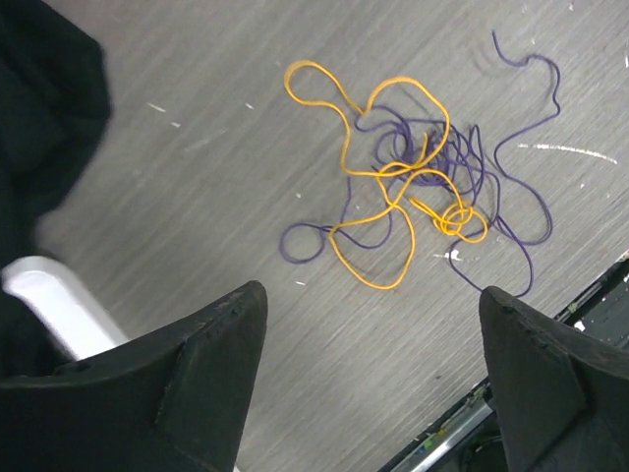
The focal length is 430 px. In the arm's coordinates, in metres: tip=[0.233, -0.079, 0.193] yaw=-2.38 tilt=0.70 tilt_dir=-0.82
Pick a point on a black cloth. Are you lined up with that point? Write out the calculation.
Black cloth: at (35, 93)
Going straight down, the gripper lands at: (371, 220)
Gap right in the picture ≈ -0.203 m
Gap up in the picture ≈ 0.084 m
Picture right, in the arm's axes = (cos(yaw), sin(yaw)) = (cos(-2.38), sin(-2.38)) = (-0.724, -0.690)
Picture up, in the arm's axes = (-sin(yaw), cos(yaw)) = (0.690, -0.724)
Move = gap right · picture right + gap up · picture up = -0.203 · (-0.724, -0.690) + 0.084 · (0.690, -0.724) = (0.205, 0.079) m
Goal = tip + move = (0.233, -0.079) + (0.205, 0.079) = (0.438, 0.000) m
Distance to move = √(0.205² + 0.079²) = 0.220 m
Lined up (within 0.02 m)? 0.220 ≥ 0.02, so no
